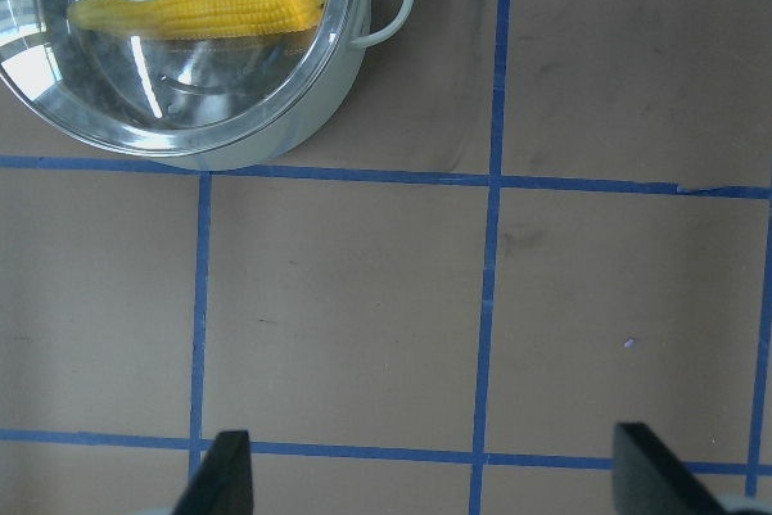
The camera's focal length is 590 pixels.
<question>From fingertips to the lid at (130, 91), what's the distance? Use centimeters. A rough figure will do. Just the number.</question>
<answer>37</answer>
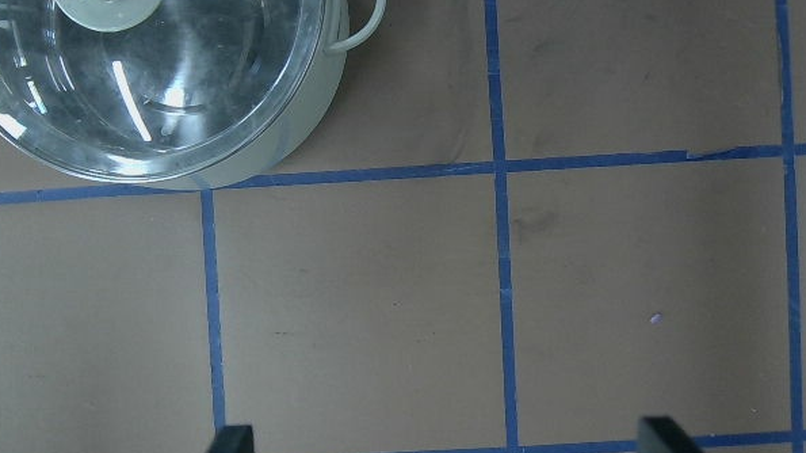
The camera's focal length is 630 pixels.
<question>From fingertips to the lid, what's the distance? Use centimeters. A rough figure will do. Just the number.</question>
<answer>37</answer>
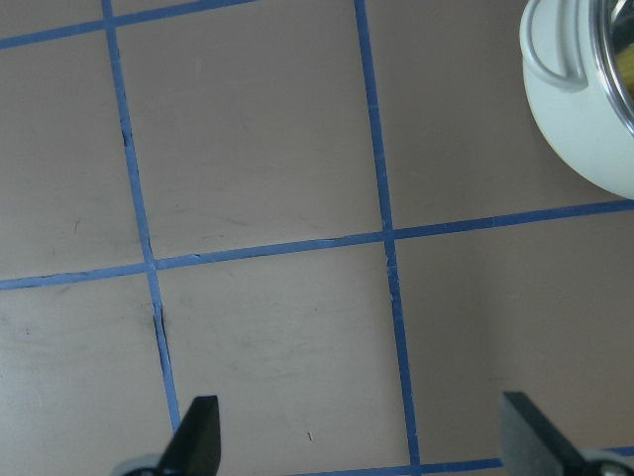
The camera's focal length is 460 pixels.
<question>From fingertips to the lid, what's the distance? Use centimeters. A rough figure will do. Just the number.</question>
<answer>27</answer>
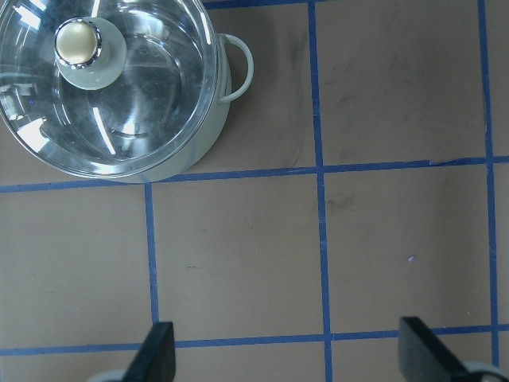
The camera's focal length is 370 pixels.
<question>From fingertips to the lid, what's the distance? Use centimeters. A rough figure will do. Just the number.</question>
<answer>40</answer>
